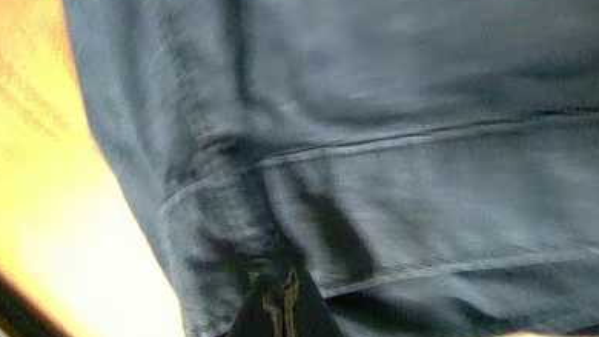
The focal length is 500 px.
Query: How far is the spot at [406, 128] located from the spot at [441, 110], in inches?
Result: 0.5in.
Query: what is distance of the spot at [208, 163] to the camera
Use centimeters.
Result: 20.1cm.
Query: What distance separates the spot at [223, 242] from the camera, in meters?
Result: 0.207m.
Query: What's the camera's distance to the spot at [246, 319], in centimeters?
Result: 7.4cm.
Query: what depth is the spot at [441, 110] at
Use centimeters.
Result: 15.8cm.
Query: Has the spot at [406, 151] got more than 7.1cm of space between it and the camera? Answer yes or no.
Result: Yes.
